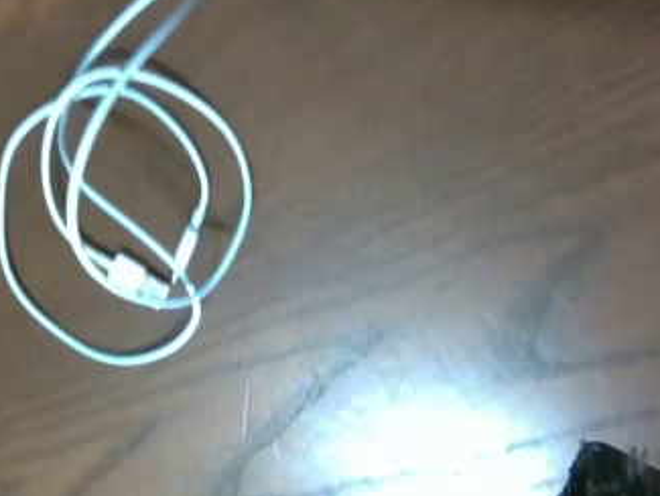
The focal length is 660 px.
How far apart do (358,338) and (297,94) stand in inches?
3.92

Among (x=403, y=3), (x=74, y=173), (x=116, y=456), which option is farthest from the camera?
(x=116, y=456)

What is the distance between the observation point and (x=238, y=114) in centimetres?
26.2

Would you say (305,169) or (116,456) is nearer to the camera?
(305,169)

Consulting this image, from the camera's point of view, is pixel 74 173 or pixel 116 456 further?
pixel 116 456

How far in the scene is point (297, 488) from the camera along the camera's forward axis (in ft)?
0.94

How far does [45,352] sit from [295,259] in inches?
4.95

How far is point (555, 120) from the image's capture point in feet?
0.83

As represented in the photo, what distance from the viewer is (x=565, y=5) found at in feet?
0.81

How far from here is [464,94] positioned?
0.832 ft

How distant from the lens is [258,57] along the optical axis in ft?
0.85

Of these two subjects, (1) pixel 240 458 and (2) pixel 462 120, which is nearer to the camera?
(2) pixel 462 120

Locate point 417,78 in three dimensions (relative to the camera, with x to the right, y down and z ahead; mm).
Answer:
(31, -62, 254)

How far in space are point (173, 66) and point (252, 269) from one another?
0.09m

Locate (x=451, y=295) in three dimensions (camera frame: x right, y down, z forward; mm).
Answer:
(46, 19, 266)

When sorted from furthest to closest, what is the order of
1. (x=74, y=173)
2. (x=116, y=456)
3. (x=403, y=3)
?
(x=116, y=456) > (x=74, y=173) > (x=403, y=3)

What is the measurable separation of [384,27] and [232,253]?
101 mm

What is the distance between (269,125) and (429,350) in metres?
0.11

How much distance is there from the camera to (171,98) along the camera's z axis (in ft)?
0.86

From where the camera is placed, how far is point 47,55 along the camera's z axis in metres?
0.27

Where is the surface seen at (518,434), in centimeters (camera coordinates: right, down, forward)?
(7.3, 7.4, 27.2)

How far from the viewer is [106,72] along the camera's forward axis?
0.26 m

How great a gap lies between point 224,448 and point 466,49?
0.618 ft
